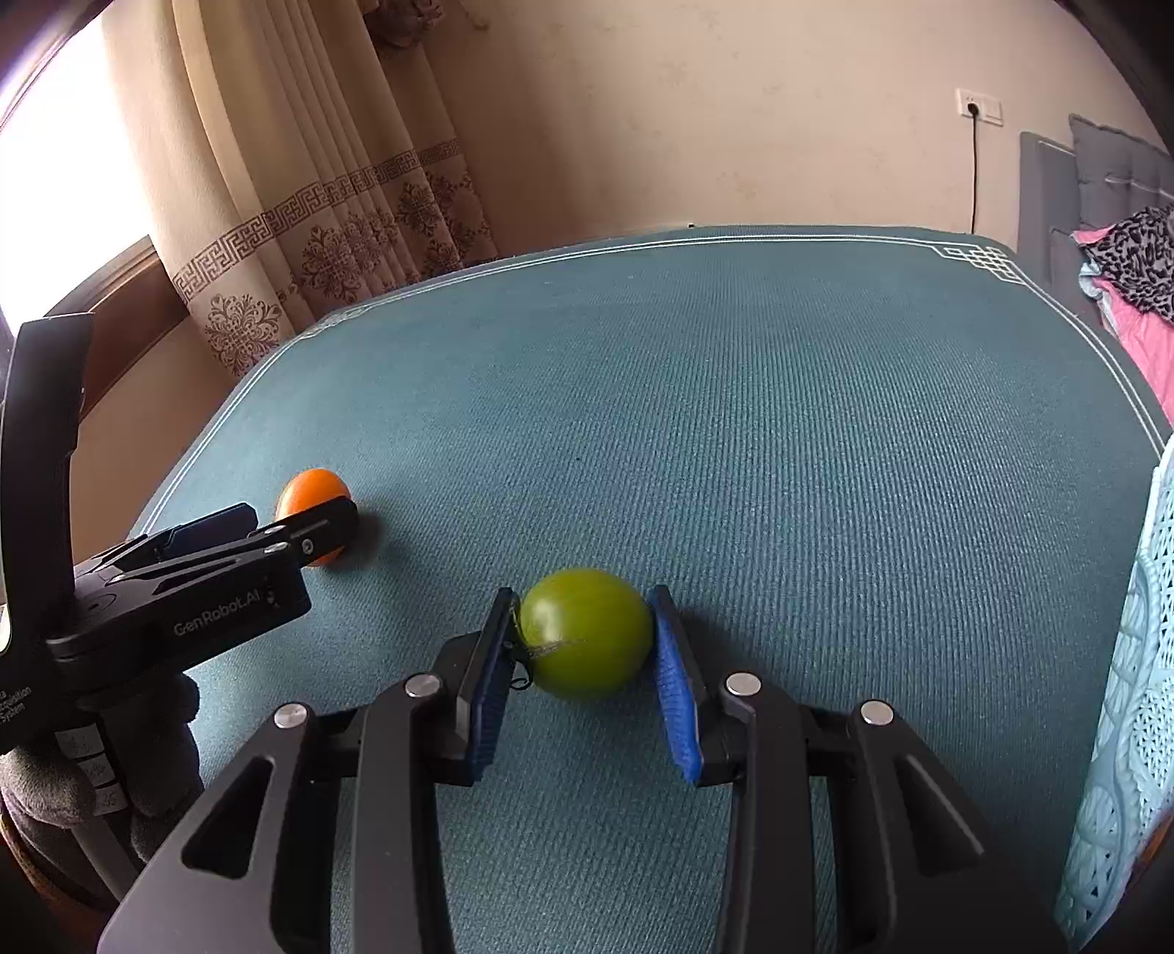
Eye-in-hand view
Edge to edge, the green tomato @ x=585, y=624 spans thirty-one millimetres.
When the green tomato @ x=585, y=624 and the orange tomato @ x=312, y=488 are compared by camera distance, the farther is the orange tomato.
